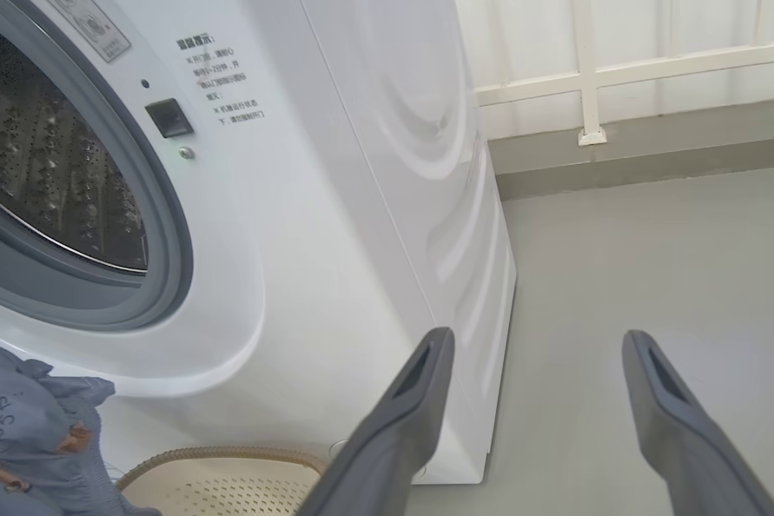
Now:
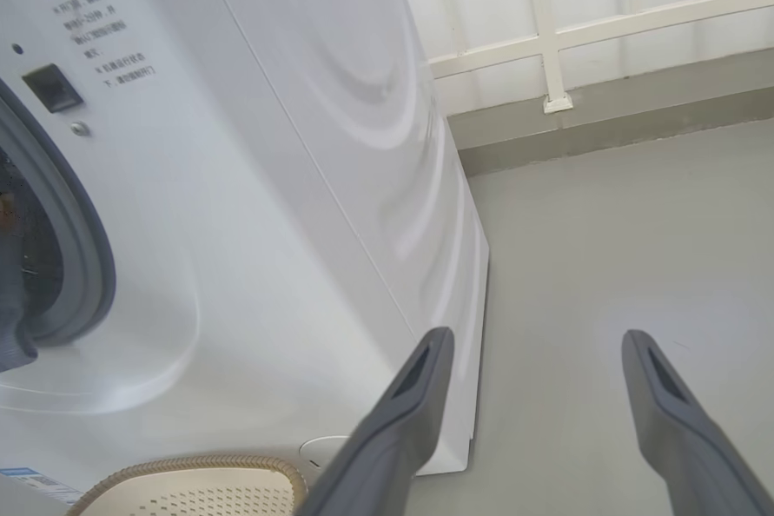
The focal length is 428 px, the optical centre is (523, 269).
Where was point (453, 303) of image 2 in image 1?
[482, 321]
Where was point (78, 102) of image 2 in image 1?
[189, 131]
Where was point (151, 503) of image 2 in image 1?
[186, 486]
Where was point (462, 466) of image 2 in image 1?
[477, 479]
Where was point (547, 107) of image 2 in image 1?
[582, 139]
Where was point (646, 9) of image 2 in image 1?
[684, 53]
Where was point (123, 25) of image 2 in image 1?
[244, 77]
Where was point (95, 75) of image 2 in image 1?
[212, 113]
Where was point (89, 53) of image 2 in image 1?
[210, 96]
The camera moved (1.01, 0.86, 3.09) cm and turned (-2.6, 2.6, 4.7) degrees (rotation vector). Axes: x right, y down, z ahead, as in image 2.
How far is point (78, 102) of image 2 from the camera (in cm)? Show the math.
Same point in image 1: (189, 131)
Lens distortion: too large to triangulate
Estimated depth ≈ 21.1 cm
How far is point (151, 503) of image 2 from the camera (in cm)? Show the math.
Same point in image 1: (186, 486)
Lens distortion: too large to triangulate
Estimated depth ≈ 44.0 cm
